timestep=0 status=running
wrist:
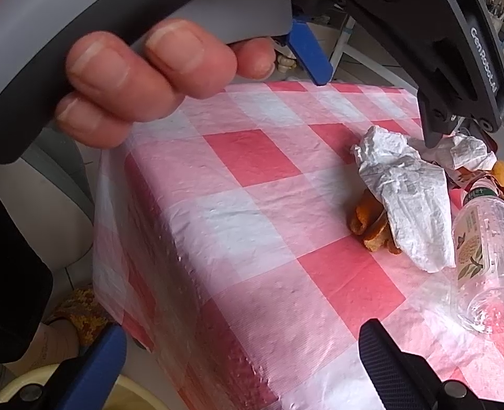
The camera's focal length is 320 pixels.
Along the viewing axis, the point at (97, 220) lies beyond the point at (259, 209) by 9.2 cm.
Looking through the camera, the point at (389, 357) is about 8.2 cm away.
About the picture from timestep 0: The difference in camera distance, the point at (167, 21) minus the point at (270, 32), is -2.6 cm.
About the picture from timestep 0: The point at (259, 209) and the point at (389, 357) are 12.3 cm apart.
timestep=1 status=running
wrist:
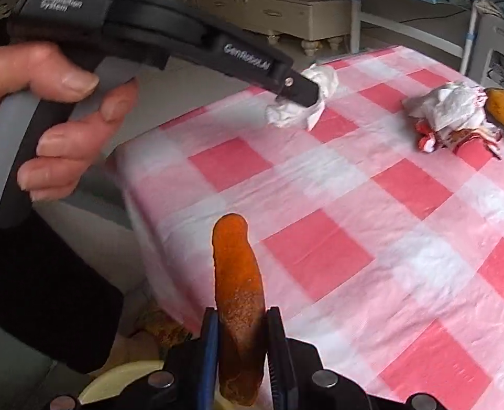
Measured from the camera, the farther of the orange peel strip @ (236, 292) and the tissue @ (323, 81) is the tissue.
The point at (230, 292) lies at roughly 11.1 cm from the camera.
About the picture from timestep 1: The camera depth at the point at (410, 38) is 131.7 cm.
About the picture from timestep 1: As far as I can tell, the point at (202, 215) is 23.1 cm from the camera.
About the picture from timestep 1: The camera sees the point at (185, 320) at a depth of 42.1 cm.
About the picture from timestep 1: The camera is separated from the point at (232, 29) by 11.0 cm.
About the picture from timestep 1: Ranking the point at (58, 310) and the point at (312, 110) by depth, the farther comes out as the point at (58, 310).
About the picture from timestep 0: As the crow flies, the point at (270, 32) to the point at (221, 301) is 11.5 cm.
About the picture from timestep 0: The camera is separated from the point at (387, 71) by 127.1 cm.
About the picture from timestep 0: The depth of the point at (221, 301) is 14.4 cm.
